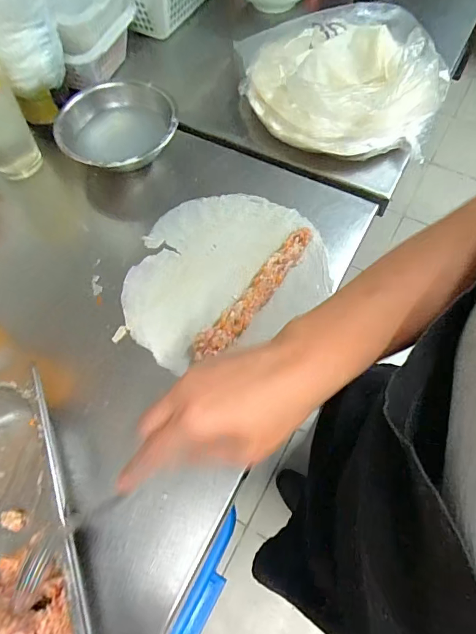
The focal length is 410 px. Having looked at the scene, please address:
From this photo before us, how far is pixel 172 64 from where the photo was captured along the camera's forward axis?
69.5cm

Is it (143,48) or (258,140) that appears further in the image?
(143,48)

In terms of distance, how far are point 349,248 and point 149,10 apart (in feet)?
1.641

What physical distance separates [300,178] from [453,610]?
48.0 centimetres

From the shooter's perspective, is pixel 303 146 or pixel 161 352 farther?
pixel 303 146

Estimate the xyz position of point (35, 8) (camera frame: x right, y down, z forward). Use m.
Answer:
(-0.220, -0.336, 0.444)

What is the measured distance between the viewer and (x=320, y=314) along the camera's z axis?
0.943ft

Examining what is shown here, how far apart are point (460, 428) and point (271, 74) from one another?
0.545m

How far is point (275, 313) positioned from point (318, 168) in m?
0.216

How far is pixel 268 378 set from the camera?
0.255 metres

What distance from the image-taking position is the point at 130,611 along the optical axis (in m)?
0.382

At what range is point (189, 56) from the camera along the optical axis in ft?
2.312

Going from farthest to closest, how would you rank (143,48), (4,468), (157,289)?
1. (143,48)
2. (157,289)
3. (4,468)

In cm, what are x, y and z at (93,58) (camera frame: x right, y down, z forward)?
(-19.8, -35.5, 56.1)

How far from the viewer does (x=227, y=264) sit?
48.2 cm

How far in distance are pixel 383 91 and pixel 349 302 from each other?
345 mm

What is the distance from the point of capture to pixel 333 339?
0.884ft

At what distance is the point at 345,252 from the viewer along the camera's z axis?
0.480 metres

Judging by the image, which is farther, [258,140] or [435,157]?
[435,157]

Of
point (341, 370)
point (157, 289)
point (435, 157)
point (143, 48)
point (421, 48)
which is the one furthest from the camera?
point (435, 157)

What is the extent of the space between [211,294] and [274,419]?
0.237 meters

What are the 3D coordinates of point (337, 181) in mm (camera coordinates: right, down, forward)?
(130, -178, 536)

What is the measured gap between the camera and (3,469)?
39.1 centimetres
